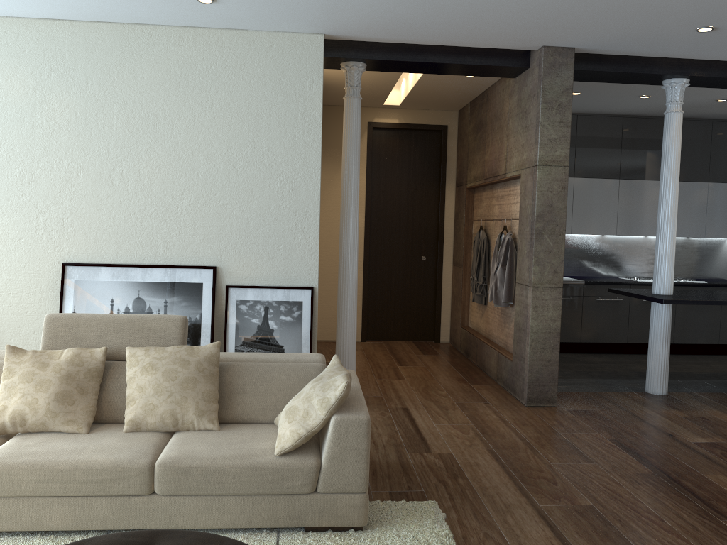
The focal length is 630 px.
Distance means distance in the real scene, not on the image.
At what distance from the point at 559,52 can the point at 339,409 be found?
3636 millimetres

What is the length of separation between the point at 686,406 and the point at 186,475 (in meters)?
4.45

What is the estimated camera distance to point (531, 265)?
528cm

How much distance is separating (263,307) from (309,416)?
6.96 feet

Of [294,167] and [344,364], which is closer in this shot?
[294,167]

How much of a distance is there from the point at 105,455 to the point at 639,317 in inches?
262

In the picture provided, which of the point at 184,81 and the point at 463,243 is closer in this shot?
the point at 184,81

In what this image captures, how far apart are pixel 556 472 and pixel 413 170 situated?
4.97 m

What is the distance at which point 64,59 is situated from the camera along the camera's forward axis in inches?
190

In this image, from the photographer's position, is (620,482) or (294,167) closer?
(620,482)

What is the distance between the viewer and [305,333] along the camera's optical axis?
5.06 metres

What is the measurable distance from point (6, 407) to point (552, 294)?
402 centimetres

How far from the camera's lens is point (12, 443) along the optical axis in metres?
3.06

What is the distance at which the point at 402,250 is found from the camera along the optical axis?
8198 millimetres

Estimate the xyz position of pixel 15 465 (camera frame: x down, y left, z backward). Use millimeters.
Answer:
(877, 1578, -2854)

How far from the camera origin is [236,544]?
221 centimetres

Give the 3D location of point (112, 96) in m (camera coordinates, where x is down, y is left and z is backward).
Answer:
(-1.37, 1.94, -4.87)

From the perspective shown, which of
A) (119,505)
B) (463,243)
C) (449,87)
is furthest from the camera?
(463,243)

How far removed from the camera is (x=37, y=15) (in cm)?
473

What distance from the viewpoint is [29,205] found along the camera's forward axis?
16.0 ft

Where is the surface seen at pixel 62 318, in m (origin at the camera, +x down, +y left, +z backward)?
(0.26, 1.69, -3.54)

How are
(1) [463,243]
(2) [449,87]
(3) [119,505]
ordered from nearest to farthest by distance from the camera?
(3) [119,505] < (2) [449,87] < (1) [463,243]

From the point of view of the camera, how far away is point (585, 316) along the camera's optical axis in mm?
7691
